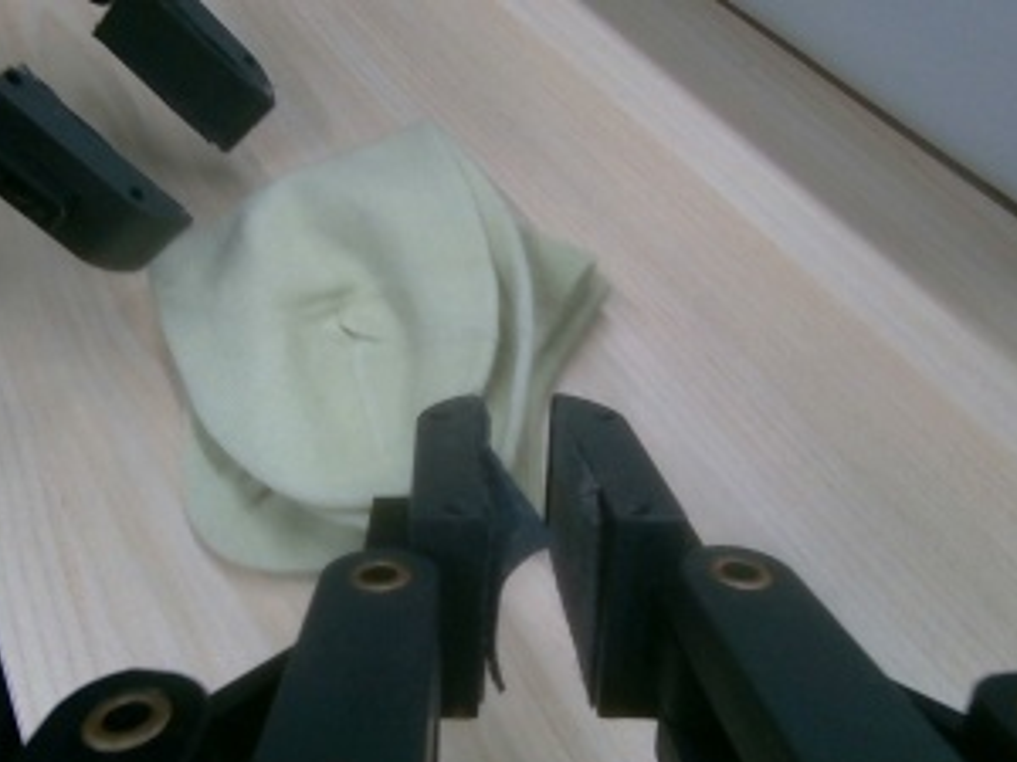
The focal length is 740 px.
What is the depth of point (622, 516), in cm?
7.0
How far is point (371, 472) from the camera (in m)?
0.138
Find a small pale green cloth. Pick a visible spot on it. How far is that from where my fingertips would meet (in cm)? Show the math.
Where the fingertips would meet: pixel (504, 449), depth: about 11.2 cm
Small pale green cloth: pixel (371, 296), depth: about 16.0 cm
Ahead = object depth - fingertip depth = 16.0 - 11.2 = 4.8 cm
Right of the fingertips: about -2.5 cm
Down from the fingertips: about -3.0 cm
Total distance = sqrt(ahead^2 + right^2 + down^2) = sqrt(4.8^2 + (-2.5)^2 + (-3.0)^2) = 6.2 cm
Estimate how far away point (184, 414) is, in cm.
16.9
